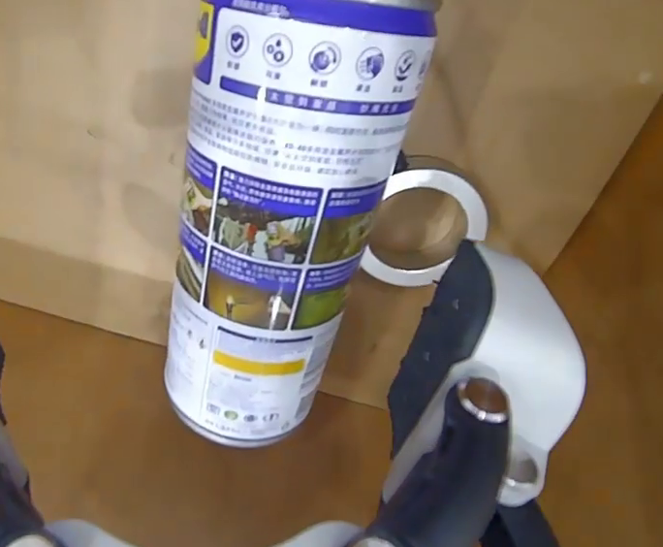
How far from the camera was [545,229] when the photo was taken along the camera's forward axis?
203mm

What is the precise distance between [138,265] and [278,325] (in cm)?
10.8

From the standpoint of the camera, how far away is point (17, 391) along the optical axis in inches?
7.10

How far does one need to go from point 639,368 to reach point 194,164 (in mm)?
146

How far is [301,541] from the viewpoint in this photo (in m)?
0.063

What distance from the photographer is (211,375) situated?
15.0 cm

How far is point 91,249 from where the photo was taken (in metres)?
0.207

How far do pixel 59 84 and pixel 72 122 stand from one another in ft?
0.052

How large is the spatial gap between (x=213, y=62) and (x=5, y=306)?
0.196 meters

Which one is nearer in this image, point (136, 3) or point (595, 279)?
point (136, 3)

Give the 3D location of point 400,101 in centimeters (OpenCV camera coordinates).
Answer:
(1.7, -4.4, 12.2)

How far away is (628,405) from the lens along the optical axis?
0.156 meters

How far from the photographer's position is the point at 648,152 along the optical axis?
17.5 centimetres

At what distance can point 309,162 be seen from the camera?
0.116 m

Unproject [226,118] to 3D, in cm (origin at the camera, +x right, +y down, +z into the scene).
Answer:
(-2.7, -4.0, 11.3)

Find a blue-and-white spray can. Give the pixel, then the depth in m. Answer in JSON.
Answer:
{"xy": [256, 217], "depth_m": 0.123}

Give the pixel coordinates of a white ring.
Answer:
(426,228)

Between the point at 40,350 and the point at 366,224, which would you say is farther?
the point at 40,350

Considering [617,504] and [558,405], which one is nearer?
[558,405]
